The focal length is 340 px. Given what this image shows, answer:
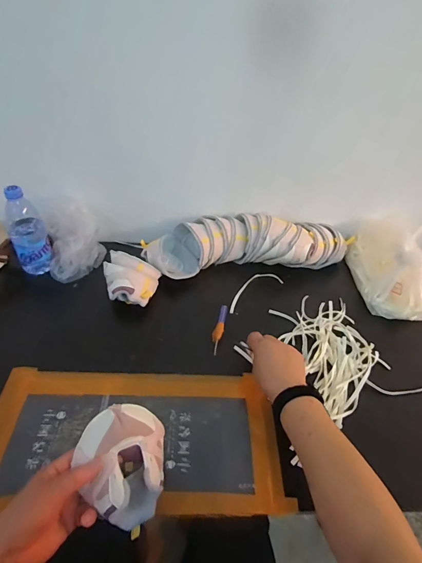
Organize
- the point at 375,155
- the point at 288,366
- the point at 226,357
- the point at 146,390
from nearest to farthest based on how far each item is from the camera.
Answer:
the point at 288,366 → the point at 146,390 → the point at 226,357 → the point at 375,155

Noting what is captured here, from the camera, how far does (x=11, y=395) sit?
540mm

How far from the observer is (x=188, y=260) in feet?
2.676

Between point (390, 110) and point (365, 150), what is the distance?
8.9cm

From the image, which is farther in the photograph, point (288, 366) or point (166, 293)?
point (166, 293)

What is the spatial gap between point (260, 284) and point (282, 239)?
0.113 metres

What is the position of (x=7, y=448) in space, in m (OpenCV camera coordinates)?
(-0.296, 0.243, 0.491)

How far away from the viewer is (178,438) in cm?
50.6

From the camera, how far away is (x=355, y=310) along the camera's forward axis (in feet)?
2.413

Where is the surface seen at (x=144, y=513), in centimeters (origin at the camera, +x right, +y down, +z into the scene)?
(-7.9, 27.6, 40.1)

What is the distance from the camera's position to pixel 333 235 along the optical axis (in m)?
0.805

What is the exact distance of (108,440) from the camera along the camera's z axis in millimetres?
401

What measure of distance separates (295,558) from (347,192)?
3.667 ft

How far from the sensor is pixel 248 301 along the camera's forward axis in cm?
73.3

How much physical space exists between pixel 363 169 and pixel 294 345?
463 mm

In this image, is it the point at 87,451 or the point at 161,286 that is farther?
the point at 161,286

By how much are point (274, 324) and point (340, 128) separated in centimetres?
46.3

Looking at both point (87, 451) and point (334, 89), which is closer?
point (87, 451)

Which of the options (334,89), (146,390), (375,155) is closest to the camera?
(146,390)

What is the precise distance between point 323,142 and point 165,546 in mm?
1235

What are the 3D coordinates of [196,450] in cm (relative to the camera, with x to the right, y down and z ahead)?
(-2.1, 24.9, 49.6)

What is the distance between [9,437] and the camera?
1.650 ft

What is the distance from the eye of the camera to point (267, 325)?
0.687 meters
